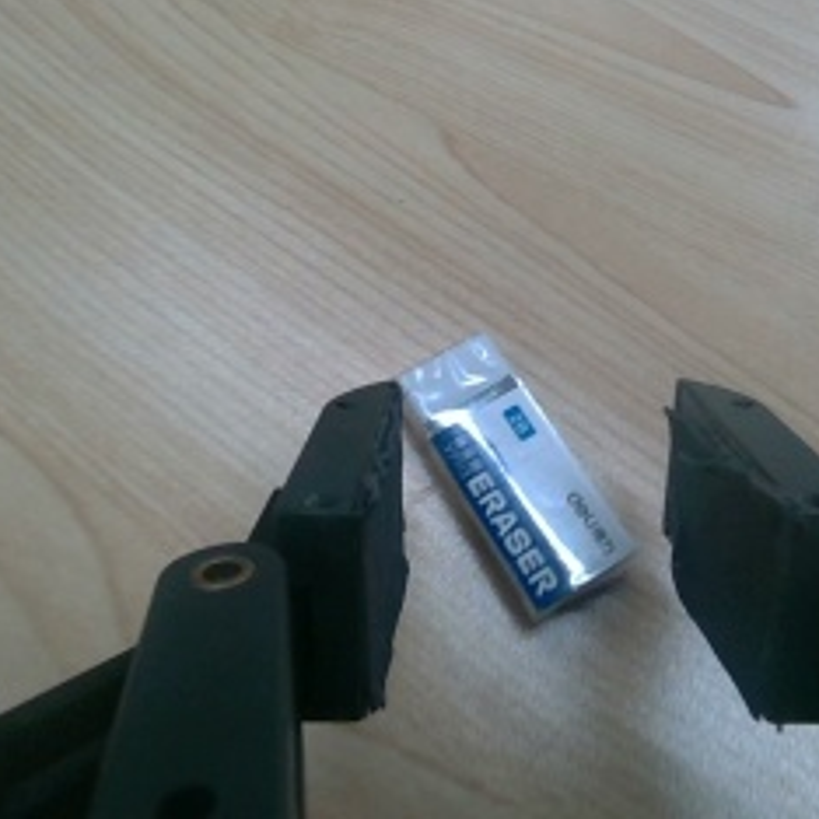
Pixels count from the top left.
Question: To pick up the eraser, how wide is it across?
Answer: about 0.018m

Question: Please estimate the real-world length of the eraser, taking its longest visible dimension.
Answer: about 0.039m

